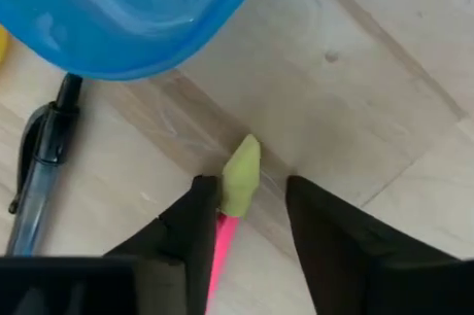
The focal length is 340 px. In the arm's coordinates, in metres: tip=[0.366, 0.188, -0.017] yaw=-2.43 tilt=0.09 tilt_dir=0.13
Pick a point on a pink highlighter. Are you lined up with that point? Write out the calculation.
Pink highlighter: pixel (237, 191)
Where the gripper would land: (252, 187)
Gap right in the image ~ -0.005 m
Gap up in the image ~ 0.005 m
Image right, in the arm's axes = (cos(yaw), sin(yaw)) = (cos(-2.43), sin(-2.43)) = (-0.757, -0.653)
Image up, in the arm's axes = (-sin(yaw), cos(yaw)) = (0.653, -0.757)
Move = gap right * image right + gap up * image up = -0.005 * (-0.757, -0.653) + 0.005 * (0.653, -0.757) = (0.007, -0.001) m
Target = tip + move = (0.366, 0.188) + (0.007, -0.001) = (0.373, 0.187) m
Length of the move = sqrt(0.007**2 + (-0.001)**2) = 0.007 m
Lined up (within 0.02 m)? 0.007 < 0.02, so yes
